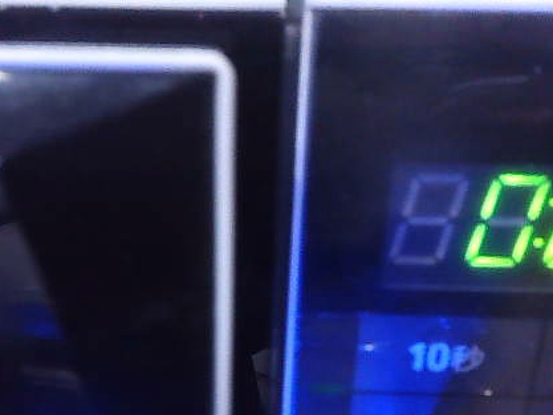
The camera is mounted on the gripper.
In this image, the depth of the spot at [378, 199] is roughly 0.09 meters.
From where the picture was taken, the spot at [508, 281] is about 0.09 meters away.
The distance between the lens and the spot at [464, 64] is 0.08 meters.
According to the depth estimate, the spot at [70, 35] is 0.08 meters from the camera.
